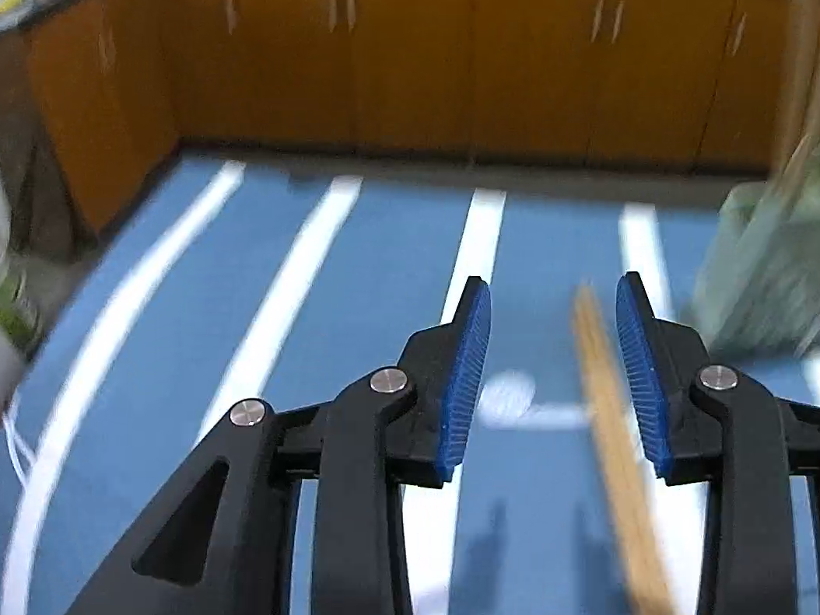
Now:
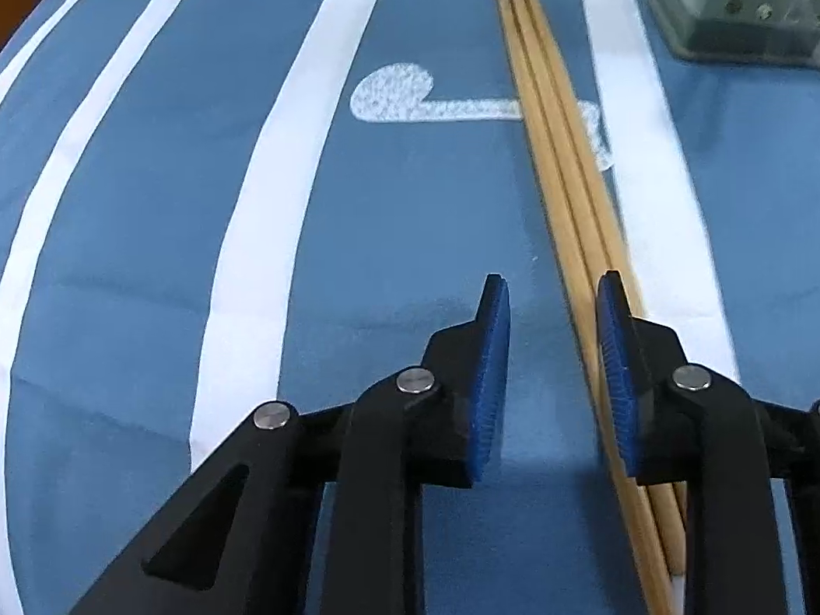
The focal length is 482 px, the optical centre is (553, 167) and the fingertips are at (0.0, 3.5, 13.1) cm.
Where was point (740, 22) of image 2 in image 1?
[743, 338]
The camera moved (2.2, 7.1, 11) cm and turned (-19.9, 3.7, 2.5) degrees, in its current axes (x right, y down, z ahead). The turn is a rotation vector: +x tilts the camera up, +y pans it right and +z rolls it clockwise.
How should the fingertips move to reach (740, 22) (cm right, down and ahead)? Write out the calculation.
Same point in image 1: (743, 338)
Lens distortion: too large to triangulate
Depth by eye ≈ 20.1 cm
Right of the camera ≈ 8.5 cm
Down from the camera ≈ -6.6 cm
From the fingertips = (right, down, depth) − fingertips = (8.5, -6.6, 20.1) − (0.0, 3.5, 13.1) = (8.5, -10.1, 7.0) cm
Between the fingers? no
